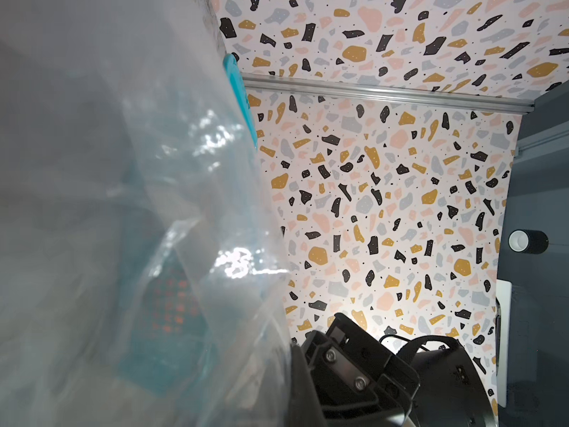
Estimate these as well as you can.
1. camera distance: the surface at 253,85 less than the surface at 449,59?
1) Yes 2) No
2)
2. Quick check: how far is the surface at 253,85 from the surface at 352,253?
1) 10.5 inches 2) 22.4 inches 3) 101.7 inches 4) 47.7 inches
2)
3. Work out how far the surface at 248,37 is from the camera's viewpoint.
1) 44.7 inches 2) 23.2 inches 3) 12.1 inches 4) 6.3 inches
2)
